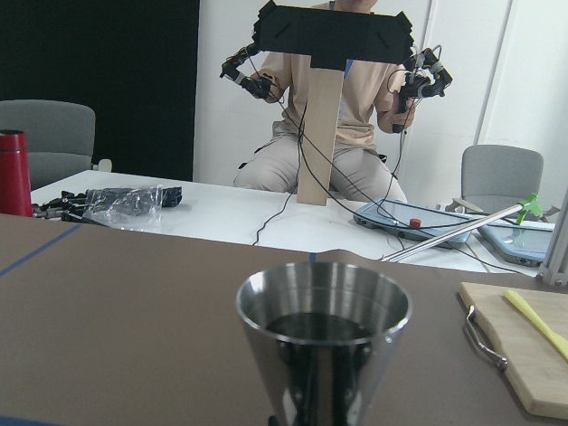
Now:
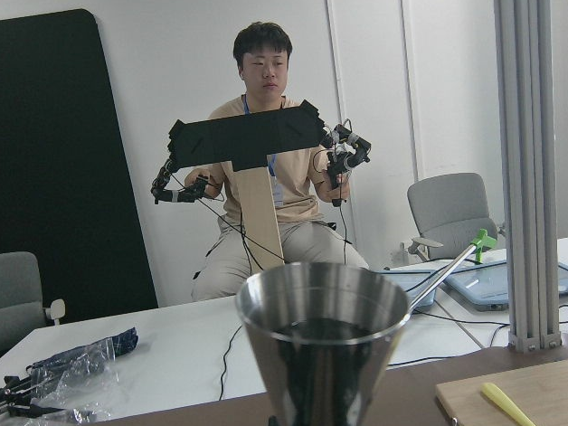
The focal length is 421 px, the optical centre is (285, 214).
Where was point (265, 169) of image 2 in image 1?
[341, 73]
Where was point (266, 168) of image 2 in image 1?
[342, 73]
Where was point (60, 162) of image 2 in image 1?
[135, 29]
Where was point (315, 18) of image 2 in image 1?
out of view
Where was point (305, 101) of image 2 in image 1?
[401, 13]
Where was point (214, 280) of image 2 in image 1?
[258, 175]
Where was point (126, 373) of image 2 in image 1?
[167, 220]
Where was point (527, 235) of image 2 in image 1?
out of view
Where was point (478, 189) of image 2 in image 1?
[535, 170]
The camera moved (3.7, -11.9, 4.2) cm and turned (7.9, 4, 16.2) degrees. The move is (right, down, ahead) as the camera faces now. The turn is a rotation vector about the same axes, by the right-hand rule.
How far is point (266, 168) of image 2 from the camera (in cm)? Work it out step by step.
In image 1: (342, 73)
Lens distortion: small
Corrected for the turn = (342, 73) rotated by (-7.9, -4, -16.2) degrees = (279, 129)
Disparity in y = 129 − 168 = -39 px
Pixels from centre = 129 − 214 = -85 px
Depth = (focal length × move down − pixels from centre × move ahead) / disparity = (421 × (-11.9) − (-85) × 4.2) / (-39) = (-5009.9 − (-357)) / (-39) = -4652.9 / (-39) = 119.3 cm
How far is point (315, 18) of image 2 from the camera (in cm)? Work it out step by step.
In image 1: out of view, so can't triangulate
Depth by eye ≈ 237.4 cm
